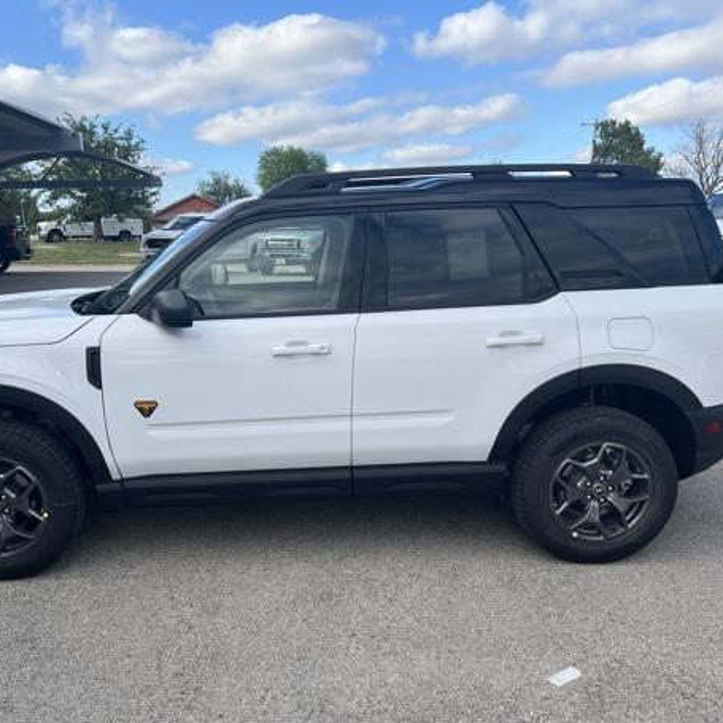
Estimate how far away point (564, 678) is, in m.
2.88
